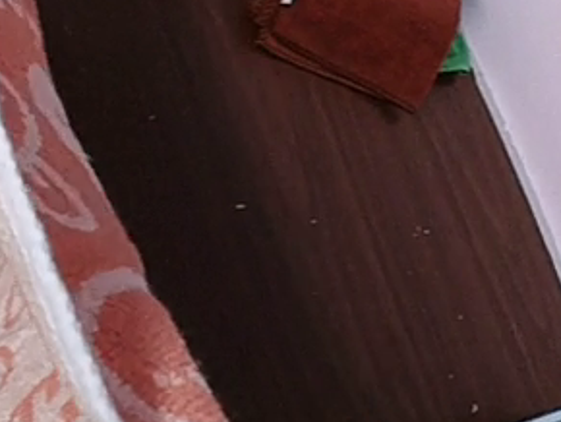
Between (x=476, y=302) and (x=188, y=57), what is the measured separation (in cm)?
28.1

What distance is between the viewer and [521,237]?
542 mm

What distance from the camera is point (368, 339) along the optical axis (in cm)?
42.5

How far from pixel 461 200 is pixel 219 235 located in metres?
0.22

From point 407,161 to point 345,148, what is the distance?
0.192 feet

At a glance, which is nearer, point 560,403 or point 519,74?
point 560,403

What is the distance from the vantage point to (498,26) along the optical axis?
59.5cm

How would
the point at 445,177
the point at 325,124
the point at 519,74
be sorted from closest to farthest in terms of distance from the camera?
1. the point at 325,124
2. the point at 445,177
3. the point at 519,74

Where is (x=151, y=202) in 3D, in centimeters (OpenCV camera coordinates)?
(-7.6, -0.6, 38.5)

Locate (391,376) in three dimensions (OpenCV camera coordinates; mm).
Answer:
(74, 110, 424)

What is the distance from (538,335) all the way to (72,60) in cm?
41.5

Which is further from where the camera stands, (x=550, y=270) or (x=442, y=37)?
(x=550, y=270)

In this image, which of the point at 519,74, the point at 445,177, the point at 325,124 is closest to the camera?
the point at 325,124

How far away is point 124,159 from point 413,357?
233 mm

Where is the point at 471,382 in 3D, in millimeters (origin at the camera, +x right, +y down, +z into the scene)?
(141, 124, 458)

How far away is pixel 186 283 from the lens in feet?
1.24

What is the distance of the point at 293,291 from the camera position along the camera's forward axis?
41.0 cm

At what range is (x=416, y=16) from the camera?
48.1cm

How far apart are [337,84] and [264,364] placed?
0.23 metres

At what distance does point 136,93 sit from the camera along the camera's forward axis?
406 millimetres

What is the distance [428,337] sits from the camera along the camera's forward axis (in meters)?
0.45

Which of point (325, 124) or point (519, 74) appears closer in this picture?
point (325, 124)

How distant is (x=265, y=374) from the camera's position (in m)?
0.38
